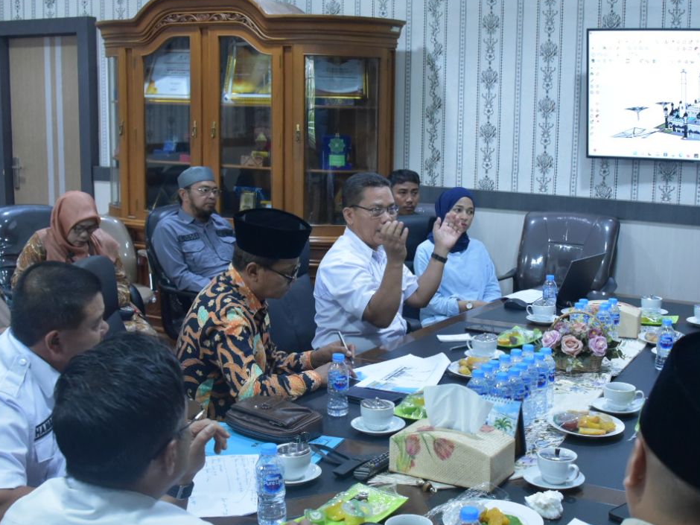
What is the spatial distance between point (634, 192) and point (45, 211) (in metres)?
3.12

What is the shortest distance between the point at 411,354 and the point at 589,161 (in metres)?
2.52

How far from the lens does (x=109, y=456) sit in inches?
49.9

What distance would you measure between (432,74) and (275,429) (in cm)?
367

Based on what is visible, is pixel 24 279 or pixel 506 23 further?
pixel 506 23

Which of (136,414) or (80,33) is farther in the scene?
(80,33)

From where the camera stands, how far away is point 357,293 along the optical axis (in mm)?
3352

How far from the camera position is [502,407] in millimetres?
2081

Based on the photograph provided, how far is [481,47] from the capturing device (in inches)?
206

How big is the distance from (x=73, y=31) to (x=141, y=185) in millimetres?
1597

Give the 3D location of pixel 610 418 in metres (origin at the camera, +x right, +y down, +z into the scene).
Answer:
(0.66, 0.40, 2.25)

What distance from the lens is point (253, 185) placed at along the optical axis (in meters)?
5.43

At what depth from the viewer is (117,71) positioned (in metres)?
5.87

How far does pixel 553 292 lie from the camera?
11.9 feet

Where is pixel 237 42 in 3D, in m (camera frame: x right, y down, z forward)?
(-0.64, -1.27, 5.34)

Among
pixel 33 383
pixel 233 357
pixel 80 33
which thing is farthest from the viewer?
pixel 80 33

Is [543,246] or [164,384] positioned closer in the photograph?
[164,384]

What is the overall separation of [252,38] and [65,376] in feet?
13.5

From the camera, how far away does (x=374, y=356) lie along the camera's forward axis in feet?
9.57

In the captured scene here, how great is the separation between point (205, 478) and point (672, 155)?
355 centimetres

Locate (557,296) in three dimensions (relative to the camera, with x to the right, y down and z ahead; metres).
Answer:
(0.82, 0.13, 3.54)

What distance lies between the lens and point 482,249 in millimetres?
4537

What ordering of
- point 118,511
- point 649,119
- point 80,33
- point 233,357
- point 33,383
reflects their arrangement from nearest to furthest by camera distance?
point 118,511 → point 33,383 → point 233,357 → point 649,119 → point 80,33
